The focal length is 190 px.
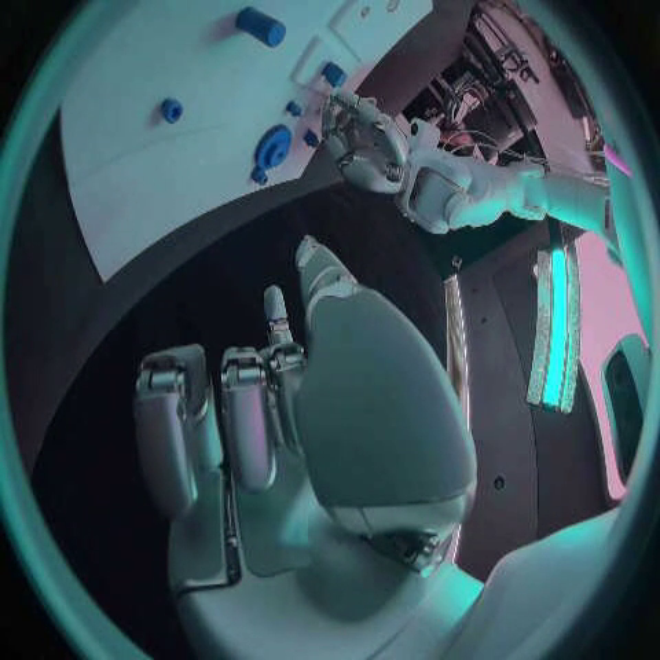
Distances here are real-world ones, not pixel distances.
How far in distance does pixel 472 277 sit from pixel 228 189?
2950mm

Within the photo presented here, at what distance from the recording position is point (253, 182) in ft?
0.809

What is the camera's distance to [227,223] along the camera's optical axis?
29.0 centimetres

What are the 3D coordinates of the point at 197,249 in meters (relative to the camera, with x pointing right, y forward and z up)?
(-0.215, 0.257, 0.108)

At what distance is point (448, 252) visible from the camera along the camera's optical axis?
2228mm

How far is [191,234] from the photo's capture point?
8.77 inches

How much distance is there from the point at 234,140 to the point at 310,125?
0.145 m

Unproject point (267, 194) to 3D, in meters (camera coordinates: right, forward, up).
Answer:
(-0.118, 0.333, 0.224)

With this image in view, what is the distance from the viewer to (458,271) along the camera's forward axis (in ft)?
7.652

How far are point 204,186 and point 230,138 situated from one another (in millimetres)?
55

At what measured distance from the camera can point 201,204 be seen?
0.184m

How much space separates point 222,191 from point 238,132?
75 millimetres

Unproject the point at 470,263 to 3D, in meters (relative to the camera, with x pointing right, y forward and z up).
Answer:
(2.207, 2.205, 0.804)

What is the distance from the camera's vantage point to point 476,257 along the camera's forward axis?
7.078 ft

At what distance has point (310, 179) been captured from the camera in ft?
1.437

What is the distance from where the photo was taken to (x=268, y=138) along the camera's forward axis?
183 millimetres
